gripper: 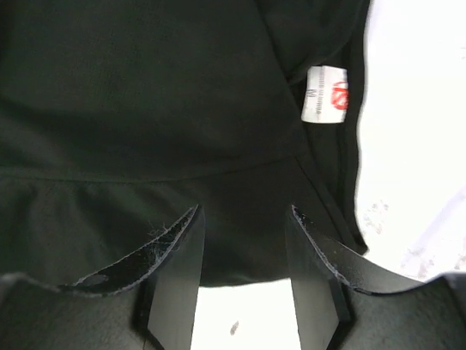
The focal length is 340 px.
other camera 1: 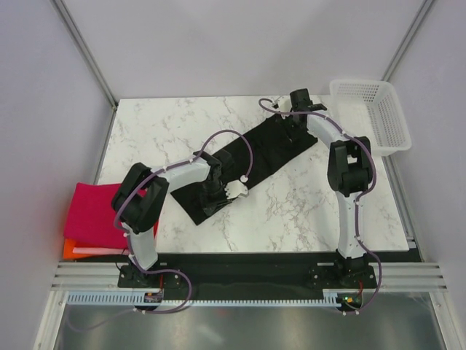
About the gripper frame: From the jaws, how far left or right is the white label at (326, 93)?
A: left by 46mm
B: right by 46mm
B
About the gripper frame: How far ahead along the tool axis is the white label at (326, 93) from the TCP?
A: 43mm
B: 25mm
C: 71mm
C
